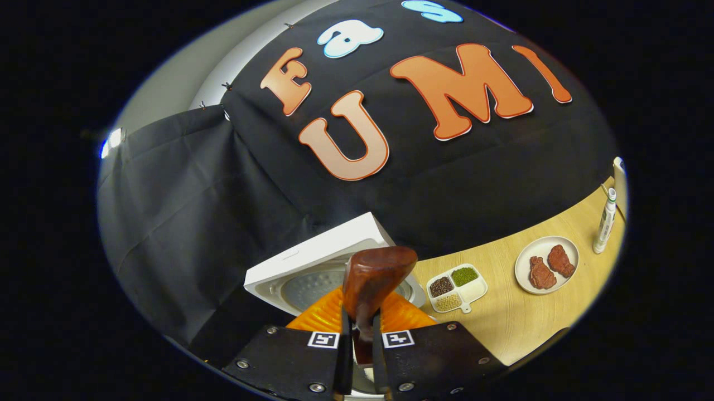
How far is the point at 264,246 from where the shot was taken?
0.661 m

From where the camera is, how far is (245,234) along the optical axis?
2.017 ft

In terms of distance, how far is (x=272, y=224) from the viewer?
754mm

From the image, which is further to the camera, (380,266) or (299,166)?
(299,166)

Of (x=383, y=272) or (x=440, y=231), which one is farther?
(x=440, y=231)

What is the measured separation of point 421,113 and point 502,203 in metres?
0.428

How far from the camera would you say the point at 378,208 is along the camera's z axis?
27.55 inches

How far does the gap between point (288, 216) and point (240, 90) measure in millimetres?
853

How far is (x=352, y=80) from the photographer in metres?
0.437

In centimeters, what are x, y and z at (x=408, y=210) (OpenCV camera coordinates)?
(18.7, 2.6, 64.6)

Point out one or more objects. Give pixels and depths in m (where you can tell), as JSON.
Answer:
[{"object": "wooden spoon", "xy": [376, 275], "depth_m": 0.075}, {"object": "table", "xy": [519, 323]}, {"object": "white tube", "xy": [605, 220]}, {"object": "cooker lid", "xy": [312, 256], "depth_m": 0.170}]

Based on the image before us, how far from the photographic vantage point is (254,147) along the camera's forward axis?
2.517ft

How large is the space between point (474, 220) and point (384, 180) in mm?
378

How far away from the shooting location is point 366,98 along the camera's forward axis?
462 mm

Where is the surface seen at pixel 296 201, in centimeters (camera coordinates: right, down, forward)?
(-31.6, -1.6, 87.3)

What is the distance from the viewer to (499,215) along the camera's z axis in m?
0.492

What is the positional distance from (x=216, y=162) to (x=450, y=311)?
3.716ft
